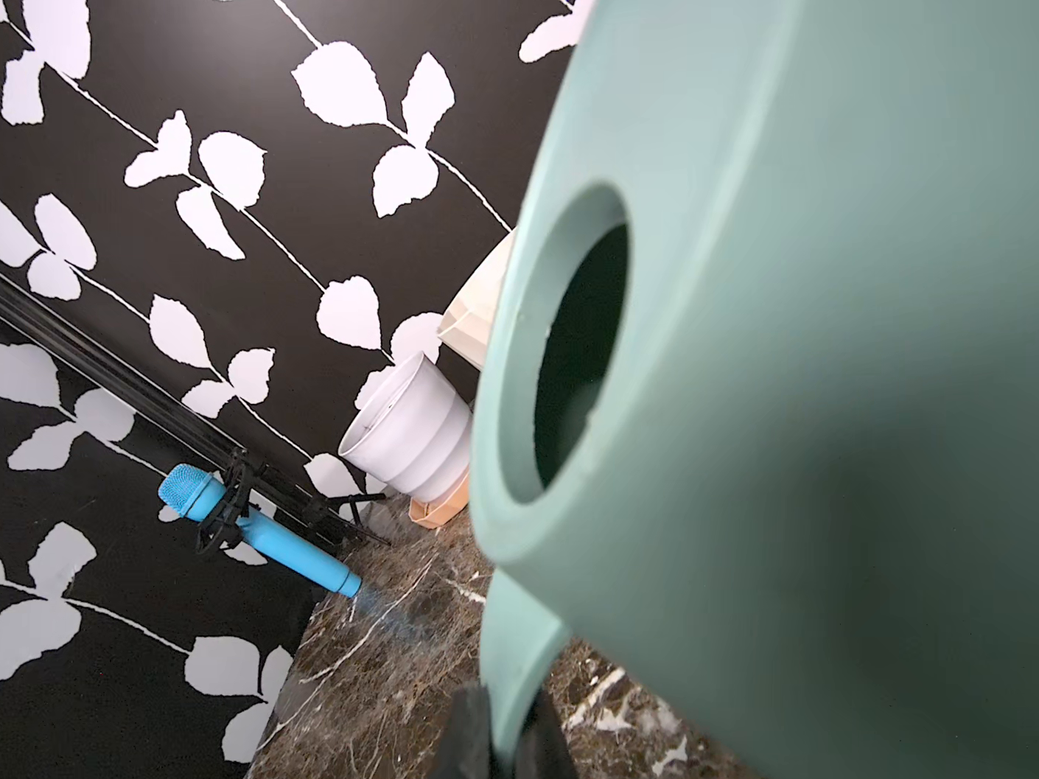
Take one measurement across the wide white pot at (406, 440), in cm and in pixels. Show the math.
Actual span ≈ 10.9 cm
Edges: (386, 482), (450, 385)
Span in the image = √((450 − 386)² + (482 − 385)²) = 116 px
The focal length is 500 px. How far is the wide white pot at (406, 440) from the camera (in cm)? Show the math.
Depth = focal length × actual span ÷ span in the image = 500 × 10.9 ÷ 116 = 47.0 cm
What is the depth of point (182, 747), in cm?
53.3
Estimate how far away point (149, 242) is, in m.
0.65
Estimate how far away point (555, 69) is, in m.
0.55
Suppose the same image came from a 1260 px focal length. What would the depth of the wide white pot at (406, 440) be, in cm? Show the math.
Depth = focal length × actual span ÷ span in the image = 1260 × 10.9 ÷ 116 = 118.4 cm
